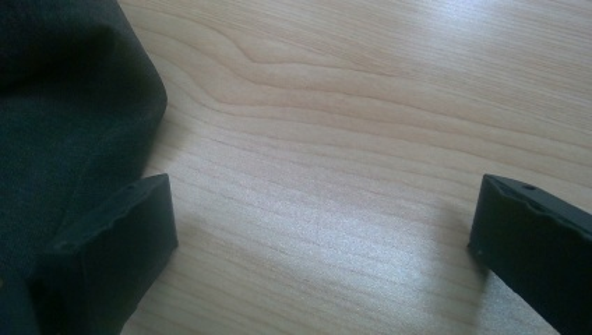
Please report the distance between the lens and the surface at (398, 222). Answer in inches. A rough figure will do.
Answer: 4
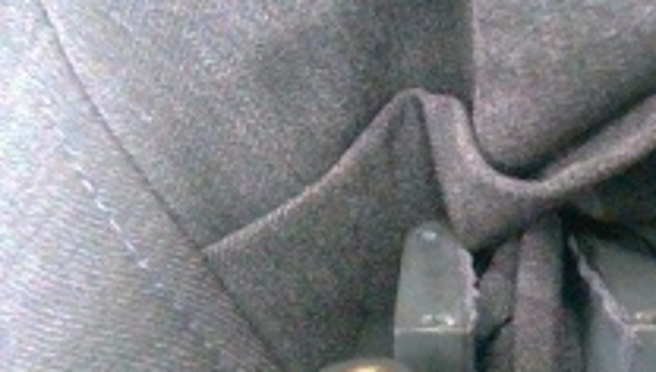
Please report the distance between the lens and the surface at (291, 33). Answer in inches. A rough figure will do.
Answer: 4
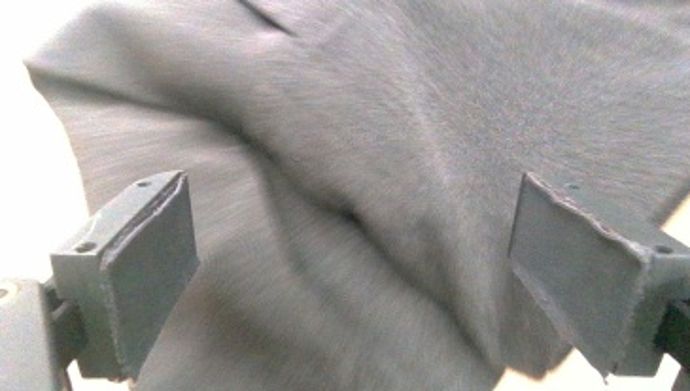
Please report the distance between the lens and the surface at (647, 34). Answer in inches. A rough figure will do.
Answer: 9
